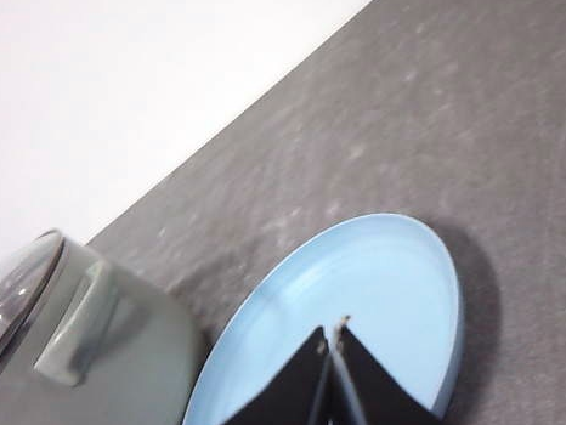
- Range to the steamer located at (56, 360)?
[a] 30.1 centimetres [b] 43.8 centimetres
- a
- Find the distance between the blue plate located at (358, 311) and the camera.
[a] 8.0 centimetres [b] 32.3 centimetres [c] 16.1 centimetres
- b
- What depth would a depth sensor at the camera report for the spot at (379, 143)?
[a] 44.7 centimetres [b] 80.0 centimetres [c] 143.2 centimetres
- a
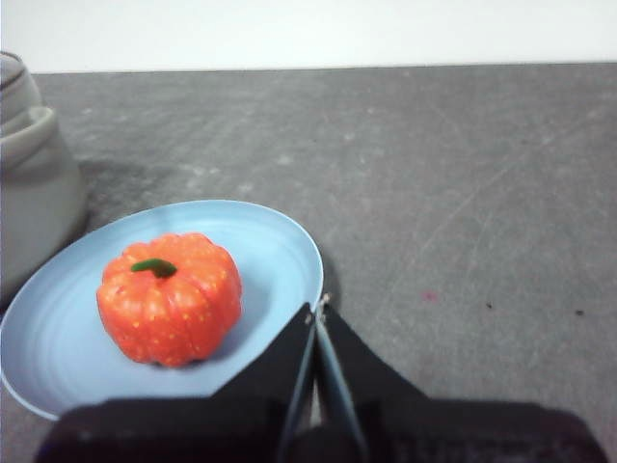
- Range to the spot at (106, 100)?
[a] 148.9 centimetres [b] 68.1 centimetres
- b
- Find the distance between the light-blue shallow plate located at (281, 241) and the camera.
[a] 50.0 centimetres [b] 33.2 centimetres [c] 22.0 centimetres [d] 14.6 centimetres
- b
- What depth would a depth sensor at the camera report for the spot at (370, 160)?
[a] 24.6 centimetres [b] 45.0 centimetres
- b
